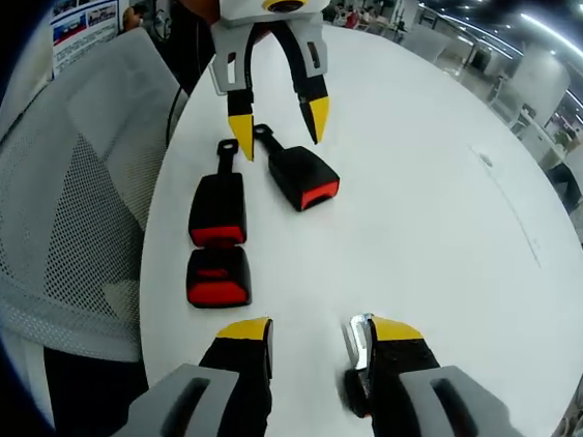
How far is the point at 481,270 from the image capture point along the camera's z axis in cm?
20.4

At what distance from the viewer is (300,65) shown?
16.2 centimetres

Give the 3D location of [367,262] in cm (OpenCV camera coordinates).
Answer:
(7.3, 4.2, 20.0)

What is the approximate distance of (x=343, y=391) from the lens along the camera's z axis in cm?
13.1

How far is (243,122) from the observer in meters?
0.18

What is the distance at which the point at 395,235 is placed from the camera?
22.1cm

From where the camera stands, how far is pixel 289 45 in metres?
0.15

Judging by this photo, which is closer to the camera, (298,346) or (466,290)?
(298,346)

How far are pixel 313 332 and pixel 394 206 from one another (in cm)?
17.5

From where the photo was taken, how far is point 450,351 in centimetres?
14.7

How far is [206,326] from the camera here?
0.15m

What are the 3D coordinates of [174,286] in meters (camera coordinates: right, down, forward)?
(-0.106, 0.059, 0.170)

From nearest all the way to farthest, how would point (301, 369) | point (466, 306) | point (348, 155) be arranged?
point (301, 369)
point (466, 306)
point (348, 155)

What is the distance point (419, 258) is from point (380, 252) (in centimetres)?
5.0

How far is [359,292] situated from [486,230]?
0.26 m

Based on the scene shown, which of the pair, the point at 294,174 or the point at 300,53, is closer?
the point at 300,53

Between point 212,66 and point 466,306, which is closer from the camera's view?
point 212,66

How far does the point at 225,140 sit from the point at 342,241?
195 millimetres

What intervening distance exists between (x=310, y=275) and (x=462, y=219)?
24.8cm

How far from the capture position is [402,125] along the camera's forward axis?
0.35 meters

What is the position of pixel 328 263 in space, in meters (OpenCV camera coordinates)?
(0.034, 0.041, 0.196)

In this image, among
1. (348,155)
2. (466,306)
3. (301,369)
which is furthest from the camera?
(348,155)

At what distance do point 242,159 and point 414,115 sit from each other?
37.8cm
